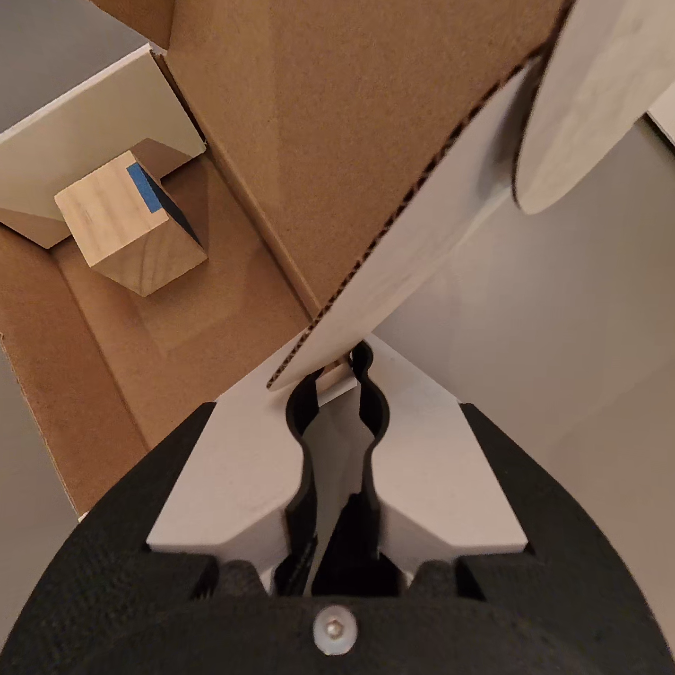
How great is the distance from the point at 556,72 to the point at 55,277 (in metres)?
0.225

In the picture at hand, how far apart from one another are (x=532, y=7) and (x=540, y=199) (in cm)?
3.3

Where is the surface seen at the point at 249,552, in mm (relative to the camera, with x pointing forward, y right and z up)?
(62, -15, -37)

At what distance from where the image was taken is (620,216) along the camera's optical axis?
0.185 metres

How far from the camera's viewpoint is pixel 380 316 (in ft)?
0.299

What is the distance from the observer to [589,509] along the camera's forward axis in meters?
0.156

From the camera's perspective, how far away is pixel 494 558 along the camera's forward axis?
5.9 cm

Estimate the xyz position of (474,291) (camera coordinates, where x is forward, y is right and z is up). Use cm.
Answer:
(18.4, 6.5, 2.0)

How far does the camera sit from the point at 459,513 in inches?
2.60

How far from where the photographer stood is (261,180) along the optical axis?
140mm

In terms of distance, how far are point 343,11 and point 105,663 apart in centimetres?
13.3

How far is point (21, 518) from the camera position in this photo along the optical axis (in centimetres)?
17.7

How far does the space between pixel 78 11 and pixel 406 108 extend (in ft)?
0.887

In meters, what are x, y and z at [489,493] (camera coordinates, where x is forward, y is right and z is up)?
(0.070, 0.029, -0.030)

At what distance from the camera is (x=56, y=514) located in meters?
0.176

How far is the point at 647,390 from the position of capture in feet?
0.542

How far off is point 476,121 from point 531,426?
156 mm
